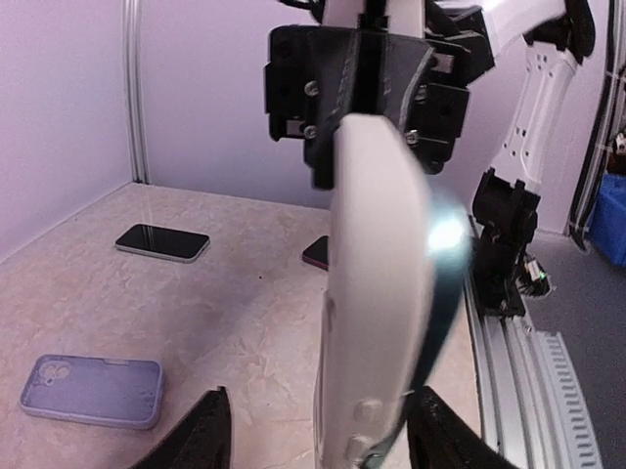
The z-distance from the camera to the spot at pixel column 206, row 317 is 0.37 meters.
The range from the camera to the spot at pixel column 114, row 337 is 0.33 meters.
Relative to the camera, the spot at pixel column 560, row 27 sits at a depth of 0.28 meters.
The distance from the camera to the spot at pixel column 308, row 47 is 0.14 meters.
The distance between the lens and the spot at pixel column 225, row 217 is 0.60 meters.
